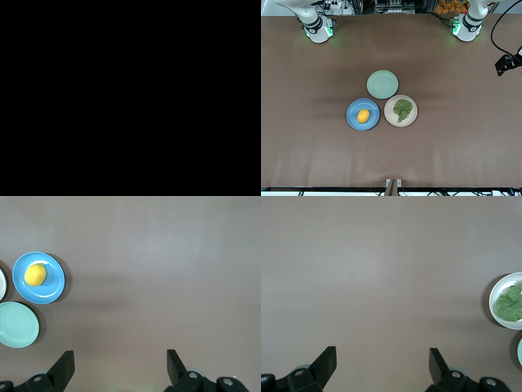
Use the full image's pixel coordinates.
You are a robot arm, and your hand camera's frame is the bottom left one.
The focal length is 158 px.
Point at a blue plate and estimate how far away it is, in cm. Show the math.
Position in the image: (51, 289)
Opposite edges: (38, 251), (38, 304)
Apparent size = 304 - 251 = 53 px
Actual size ≈ 20.1 cm
Distance from the camera = focal length × actual size / apparent size = 158 × 20.1 / 53 = 59.9 cm
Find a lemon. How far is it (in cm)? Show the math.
Position in the image: (35, 274)
Opposite edges: (34, 264), (36, 286)
Apparent size = √((36 - 34)² + (286 - 264)²) = 22 px
Actual size ≈ 7.8 cm
Distance from the camera = focal length × actual size / apparent size = 158 × 7.8 / 22 = 56.0 cm
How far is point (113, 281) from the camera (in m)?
0.617
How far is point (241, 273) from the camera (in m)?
0.597
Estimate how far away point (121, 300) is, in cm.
63.1
